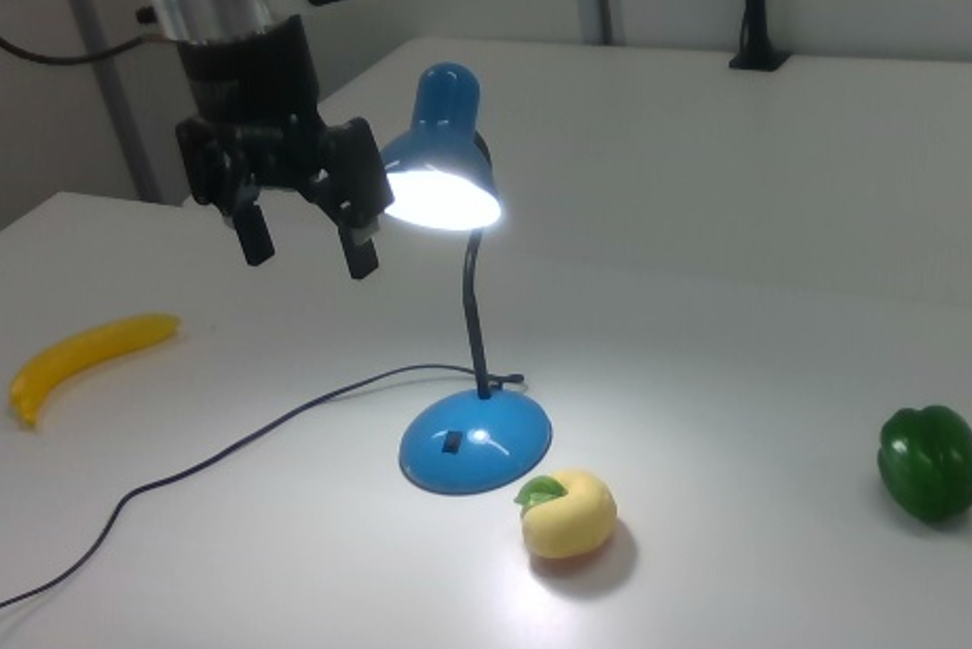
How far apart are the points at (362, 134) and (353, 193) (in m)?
0.036
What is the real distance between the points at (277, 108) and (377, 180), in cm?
7.3
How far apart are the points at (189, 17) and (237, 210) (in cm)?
15.5
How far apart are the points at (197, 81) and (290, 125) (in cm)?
5.9
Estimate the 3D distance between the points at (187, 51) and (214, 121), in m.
0.044
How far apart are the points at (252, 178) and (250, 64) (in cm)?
9.4
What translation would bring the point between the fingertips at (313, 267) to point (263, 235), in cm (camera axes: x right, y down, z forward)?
-3.8, -2.2, 1.6
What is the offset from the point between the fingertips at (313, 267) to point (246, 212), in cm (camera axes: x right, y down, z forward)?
-4.6, -3.7, 0.2
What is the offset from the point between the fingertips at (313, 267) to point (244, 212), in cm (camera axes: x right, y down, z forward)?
-4.7, -3.7, 0.0
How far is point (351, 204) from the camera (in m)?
0.789
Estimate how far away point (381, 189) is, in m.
0.798
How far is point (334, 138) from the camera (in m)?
0.768
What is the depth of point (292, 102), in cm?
77.3
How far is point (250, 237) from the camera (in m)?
0.863
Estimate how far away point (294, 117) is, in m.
0.778
